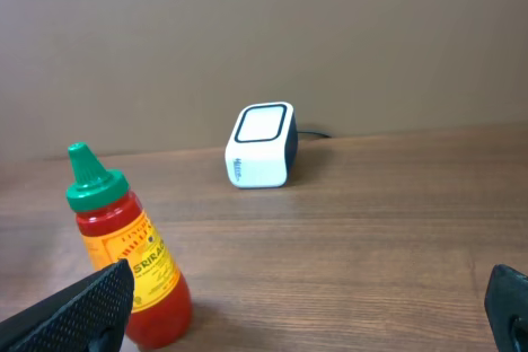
Query: How much do the fingers need to go left or right to get in line with the bottle?
a: 13.9 centimetres to the left
b: 13.9 centimetres to the right
Result: a
Query: Would a 23 centimetres advance of the TCP along its approach vector fall short of the bottle?
a: No
b: Yes
Result: a
